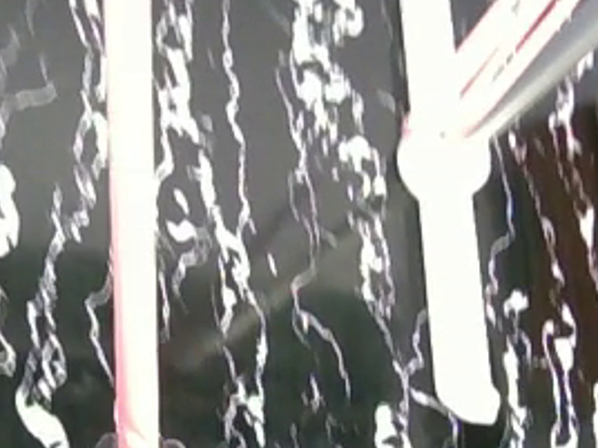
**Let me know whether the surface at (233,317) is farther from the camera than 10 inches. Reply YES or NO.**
YES

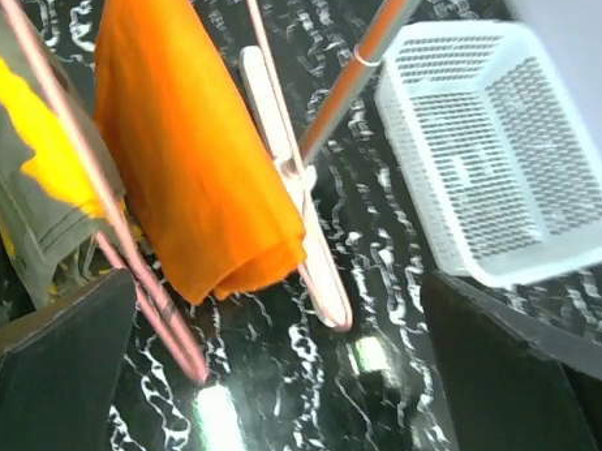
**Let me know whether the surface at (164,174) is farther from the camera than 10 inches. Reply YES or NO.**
YES

